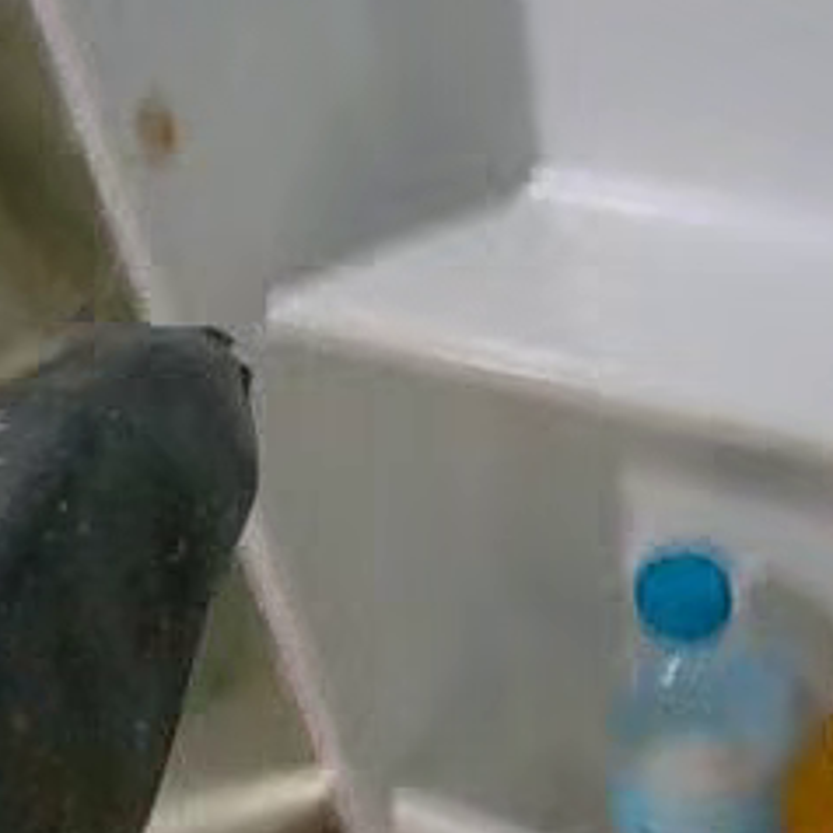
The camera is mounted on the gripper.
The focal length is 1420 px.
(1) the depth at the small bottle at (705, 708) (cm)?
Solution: 42.6 cm
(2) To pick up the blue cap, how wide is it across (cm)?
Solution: 2.8 cm
